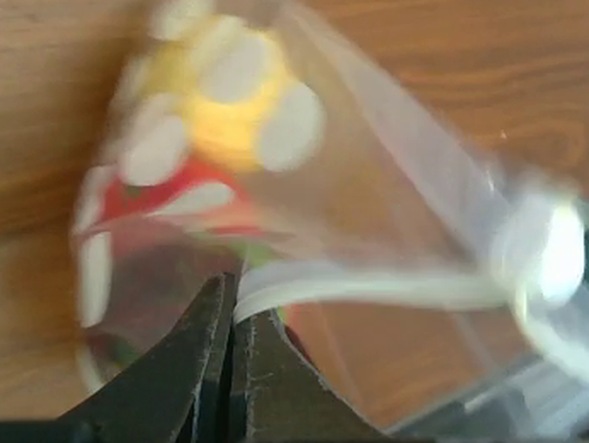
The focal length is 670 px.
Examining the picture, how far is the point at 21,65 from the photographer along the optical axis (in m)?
0.31

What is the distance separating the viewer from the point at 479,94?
51.4 cm

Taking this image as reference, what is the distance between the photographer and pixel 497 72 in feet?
1.72

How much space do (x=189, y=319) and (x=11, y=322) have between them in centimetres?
25.6

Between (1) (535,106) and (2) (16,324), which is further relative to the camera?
(1) (535,106)

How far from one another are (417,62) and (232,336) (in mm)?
397

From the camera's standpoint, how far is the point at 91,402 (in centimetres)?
8.0

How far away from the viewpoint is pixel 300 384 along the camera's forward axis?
0.286 feet

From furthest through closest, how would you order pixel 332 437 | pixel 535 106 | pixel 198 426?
1. pixel 535 106
2. pixel 198 426
3. pixel 332 437

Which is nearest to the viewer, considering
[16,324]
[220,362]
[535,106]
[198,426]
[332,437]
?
[332,437]

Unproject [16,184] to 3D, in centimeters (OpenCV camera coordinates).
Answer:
(-13.7, -1.8, 32.0)

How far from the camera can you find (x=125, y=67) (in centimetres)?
34.1

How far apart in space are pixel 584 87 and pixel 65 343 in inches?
19.51

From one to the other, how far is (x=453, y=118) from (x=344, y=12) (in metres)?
0.13

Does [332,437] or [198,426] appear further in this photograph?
[198,426]

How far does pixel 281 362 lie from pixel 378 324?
40.9 centimetres

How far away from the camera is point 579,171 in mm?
623

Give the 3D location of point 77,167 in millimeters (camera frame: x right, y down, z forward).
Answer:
(-112, -28, 337)

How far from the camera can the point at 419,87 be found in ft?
1.56

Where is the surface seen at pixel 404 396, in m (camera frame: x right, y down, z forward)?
(0.085, 0.136, 0.529)

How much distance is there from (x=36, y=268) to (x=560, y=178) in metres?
0.47

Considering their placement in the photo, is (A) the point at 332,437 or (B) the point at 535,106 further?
(B) the point at 535,106

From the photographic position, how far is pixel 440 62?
1.580ft
